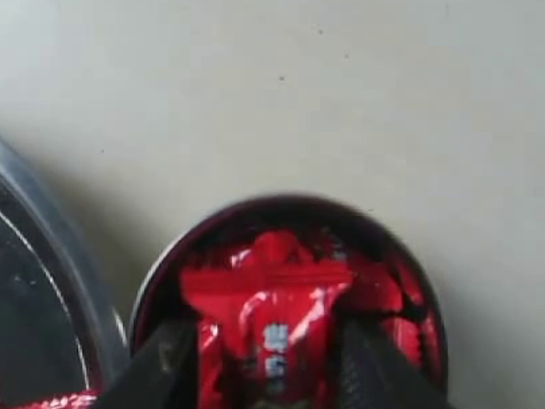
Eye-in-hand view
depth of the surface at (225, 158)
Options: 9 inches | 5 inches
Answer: 9 inches
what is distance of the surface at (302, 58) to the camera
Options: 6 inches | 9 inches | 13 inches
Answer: 9 inches
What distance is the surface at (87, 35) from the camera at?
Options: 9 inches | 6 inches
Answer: 9 inches
